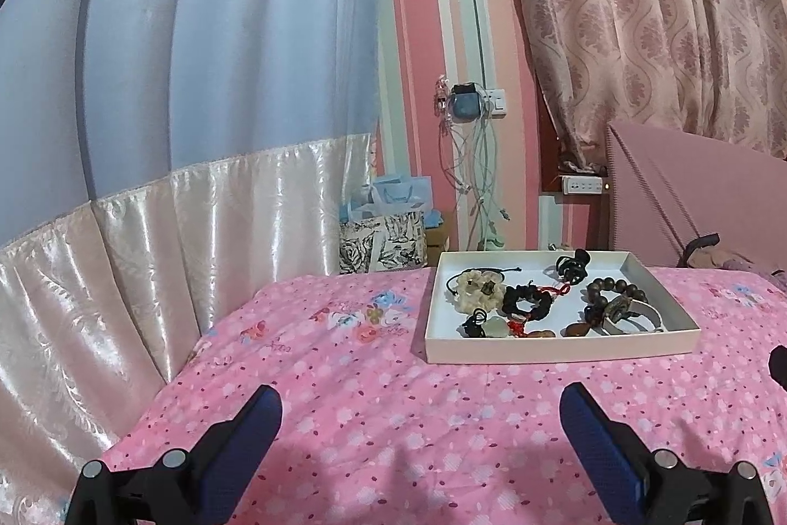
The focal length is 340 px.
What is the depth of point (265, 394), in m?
0.093
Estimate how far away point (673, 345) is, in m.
0.305
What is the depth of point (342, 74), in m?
0.635
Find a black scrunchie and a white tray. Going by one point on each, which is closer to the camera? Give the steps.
Black scrunchie: pixel (542, 301), depth ≈ 42.0 cm
White tray: pixel (444, 343), depth ≈ 34.2 cm
Comparison: 34.2 < 42.0
Closer: white tray
